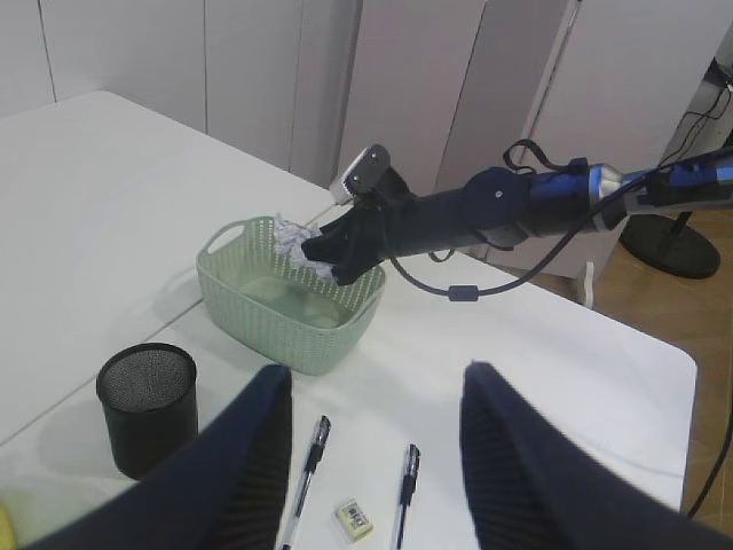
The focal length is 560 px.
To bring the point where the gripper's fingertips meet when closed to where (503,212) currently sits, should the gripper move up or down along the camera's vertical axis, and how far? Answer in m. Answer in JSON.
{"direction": "up", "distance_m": 0.072}

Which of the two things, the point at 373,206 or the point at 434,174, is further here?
the point at 434,174

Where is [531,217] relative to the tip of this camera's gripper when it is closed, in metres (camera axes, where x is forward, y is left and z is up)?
(0.397, -0.148, 0.067)

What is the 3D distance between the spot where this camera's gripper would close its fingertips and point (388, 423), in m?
0.529

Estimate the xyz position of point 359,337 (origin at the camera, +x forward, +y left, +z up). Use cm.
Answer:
(67.8, 1.1, -9.8)

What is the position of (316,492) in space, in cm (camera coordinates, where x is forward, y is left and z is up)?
(55.1, 5.0, -23.0)

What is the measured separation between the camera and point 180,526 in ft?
0.213

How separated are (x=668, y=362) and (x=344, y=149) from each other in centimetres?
155.2

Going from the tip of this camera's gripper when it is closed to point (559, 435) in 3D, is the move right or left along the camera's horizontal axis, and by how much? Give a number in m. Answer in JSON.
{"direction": "right", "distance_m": 0.028}

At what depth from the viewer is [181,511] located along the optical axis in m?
0.068

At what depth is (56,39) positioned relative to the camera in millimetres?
1042

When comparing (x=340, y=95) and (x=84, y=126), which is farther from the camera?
(x=340, y=95)

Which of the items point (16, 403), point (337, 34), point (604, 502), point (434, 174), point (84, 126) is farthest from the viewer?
point (434, 174)

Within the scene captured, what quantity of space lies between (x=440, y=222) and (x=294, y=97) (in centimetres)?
133.5

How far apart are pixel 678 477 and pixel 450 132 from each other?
162.7cm

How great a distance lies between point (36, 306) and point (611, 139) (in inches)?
62.00

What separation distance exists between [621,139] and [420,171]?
0.738 m

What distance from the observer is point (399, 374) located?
686mm

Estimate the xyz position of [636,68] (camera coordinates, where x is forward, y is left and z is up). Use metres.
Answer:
(1.577, -0.745, 0.521)

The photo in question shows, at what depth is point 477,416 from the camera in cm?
10.5

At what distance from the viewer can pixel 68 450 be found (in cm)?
54.7

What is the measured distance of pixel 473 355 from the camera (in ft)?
2.399

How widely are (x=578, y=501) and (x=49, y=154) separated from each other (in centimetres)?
106.0

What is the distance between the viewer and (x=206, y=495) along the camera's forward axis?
7.2cm

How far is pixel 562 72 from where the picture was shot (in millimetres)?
1599

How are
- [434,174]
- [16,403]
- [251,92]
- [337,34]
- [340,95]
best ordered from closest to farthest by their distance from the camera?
[16,403] < [251,92] < [337,34] < [340,95] < [434,174]

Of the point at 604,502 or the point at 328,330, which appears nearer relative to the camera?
the point at 604,502
